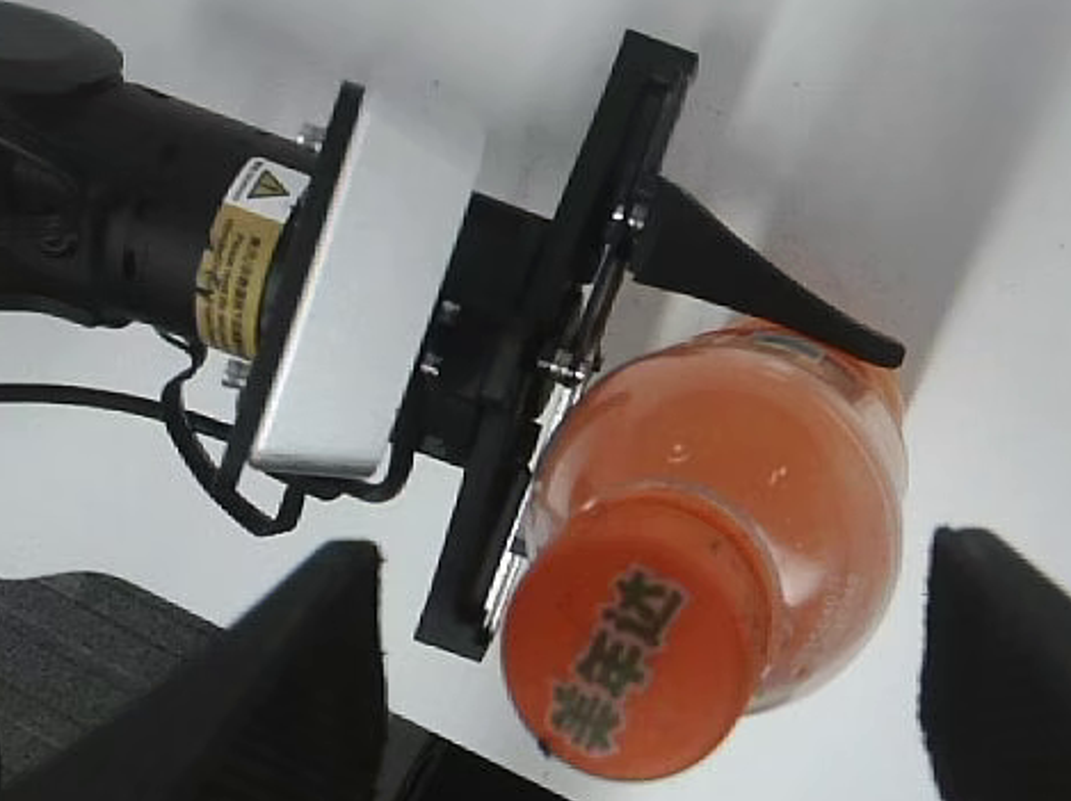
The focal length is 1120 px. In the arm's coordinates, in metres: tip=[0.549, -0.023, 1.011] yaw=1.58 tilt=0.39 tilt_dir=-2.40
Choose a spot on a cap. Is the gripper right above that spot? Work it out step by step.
Cap: at (635, 662)
Going straight down, the gripper lands at: (656, 622)
Error right in the image ≈ -0.002 m
Error up in the image ≈ -0.005 m
Image right, in the arm's axes = (cos(yaw), sin(yaw)) = (cos(1.58), sin(1.58)) = (-0.009, 1.000)
Image up, in the arm's axes = (-sin(yaw), cos(yaw)) = (-1.000, -0.009)
Move = error right * image right + error up * image up = -0.002 * (-0.009, 1.000) + (-0.005) * (-1.000, -0.009) = (0.005, -0.002) m
New position = tip + move = (0.549, -0.023) + (0.005, -0.002) = (0.554, -0.025) m
Length of the move = sqrt(0.005^2 + (-0.002)^2) = 0.005 m
Lined up (within 0.02 m)? 0.005 < 0.02, so yes
